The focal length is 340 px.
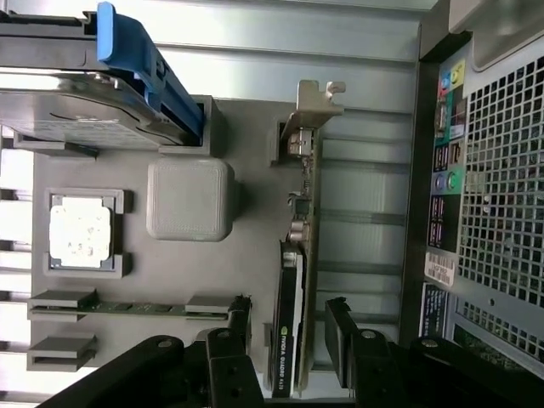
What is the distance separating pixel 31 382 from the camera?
0.264m

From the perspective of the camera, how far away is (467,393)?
84mm

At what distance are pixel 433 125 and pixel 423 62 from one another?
1.83 inches

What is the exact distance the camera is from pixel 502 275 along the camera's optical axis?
0.167 metres

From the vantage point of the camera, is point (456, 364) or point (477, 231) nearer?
point (456, 364)

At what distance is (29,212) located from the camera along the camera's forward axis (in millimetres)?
259

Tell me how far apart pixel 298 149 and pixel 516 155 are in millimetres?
107

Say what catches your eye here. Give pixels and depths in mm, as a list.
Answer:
- gpu (297, 280): 179 mm

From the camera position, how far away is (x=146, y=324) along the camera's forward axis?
255mm

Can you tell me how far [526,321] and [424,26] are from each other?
0.203 m

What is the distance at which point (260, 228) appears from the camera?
25.6cm

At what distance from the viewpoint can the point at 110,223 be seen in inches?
9.42

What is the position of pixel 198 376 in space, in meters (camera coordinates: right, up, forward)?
(-0.021, -0.049, 0.097)

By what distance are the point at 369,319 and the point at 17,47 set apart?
260 mm

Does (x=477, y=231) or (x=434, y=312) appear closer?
(x=477, y=231)

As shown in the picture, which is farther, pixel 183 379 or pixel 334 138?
pixel 334 138

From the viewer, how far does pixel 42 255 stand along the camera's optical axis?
9.87 inches

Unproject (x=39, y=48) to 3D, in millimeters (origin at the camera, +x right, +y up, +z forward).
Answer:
(-72, 50, 103)
